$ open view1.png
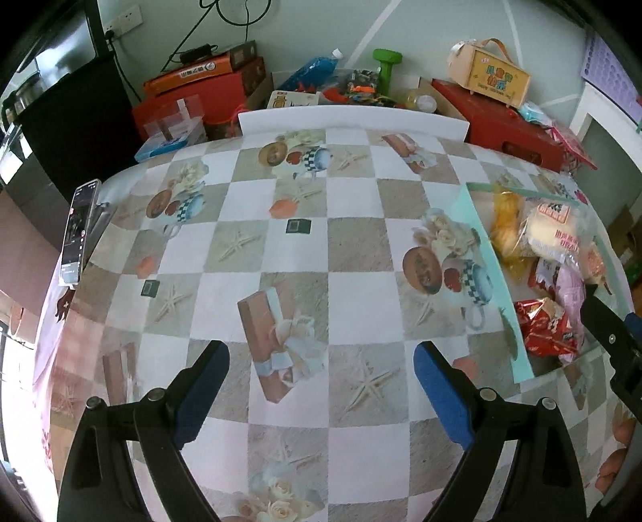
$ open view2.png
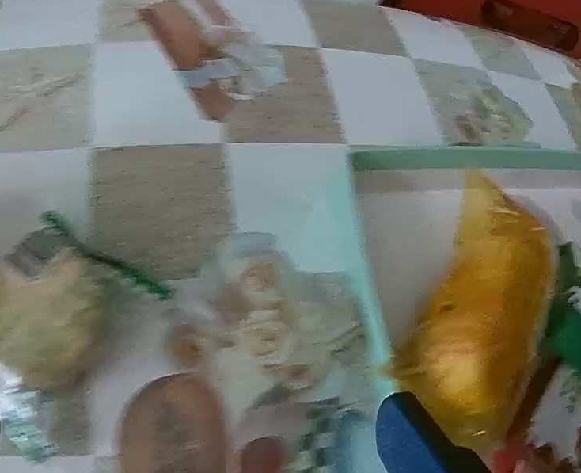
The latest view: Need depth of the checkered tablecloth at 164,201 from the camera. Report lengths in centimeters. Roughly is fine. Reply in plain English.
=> Close to 20cm.
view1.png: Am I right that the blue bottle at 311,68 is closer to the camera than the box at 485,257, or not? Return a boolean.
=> False
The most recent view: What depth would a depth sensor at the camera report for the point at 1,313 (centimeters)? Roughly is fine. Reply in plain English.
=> The camera is 14cm from the point at 1,313.
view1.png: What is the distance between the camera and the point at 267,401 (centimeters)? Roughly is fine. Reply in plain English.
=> Its depth is about 17cm.
